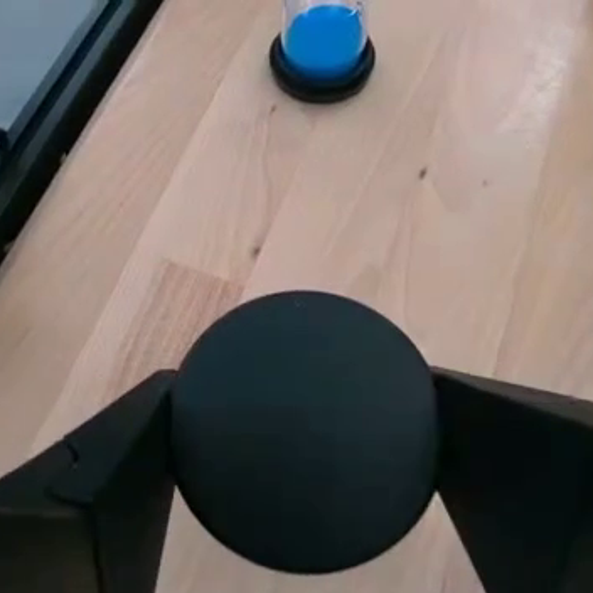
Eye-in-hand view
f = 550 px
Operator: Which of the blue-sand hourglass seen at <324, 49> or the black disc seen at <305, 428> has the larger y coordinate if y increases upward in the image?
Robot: the blue-sand hourglass
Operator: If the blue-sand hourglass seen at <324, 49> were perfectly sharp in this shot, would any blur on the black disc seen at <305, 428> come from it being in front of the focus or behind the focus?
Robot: in front of the focus
